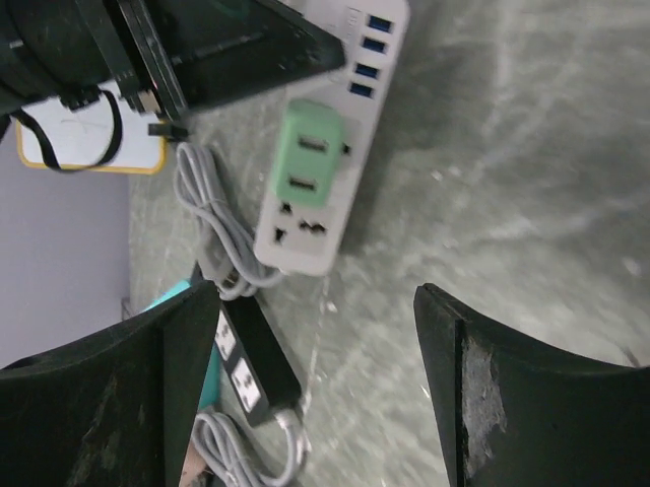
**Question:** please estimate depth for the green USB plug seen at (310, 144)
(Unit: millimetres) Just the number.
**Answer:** 171

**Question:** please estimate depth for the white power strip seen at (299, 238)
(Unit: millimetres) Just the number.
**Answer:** 237

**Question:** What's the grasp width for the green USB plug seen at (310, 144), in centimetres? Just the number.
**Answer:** 2.7

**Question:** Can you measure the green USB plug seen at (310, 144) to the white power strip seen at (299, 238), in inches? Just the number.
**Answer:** 3.1

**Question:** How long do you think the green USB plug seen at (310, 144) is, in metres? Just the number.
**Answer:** 0.046

